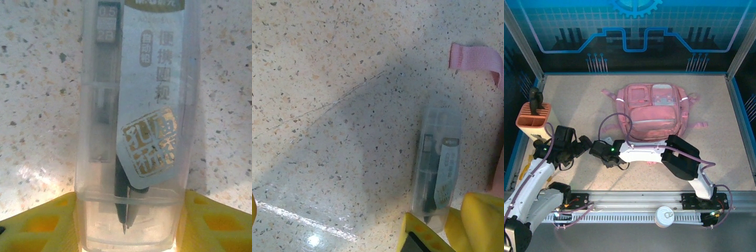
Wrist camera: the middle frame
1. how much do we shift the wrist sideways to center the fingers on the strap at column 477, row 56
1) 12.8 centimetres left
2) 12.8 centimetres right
2) 12.8 centimetres right
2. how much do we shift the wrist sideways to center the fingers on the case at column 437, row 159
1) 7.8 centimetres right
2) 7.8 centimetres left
1) 7.8 centimetres right
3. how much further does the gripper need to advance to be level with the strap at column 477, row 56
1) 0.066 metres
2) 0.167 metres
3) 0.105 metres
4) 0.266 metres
2) 0.167 metres
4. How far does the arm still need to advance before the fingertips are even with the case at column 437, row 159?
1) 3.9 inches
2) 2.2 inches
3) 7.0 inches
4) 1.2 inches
1) 3.9 inches
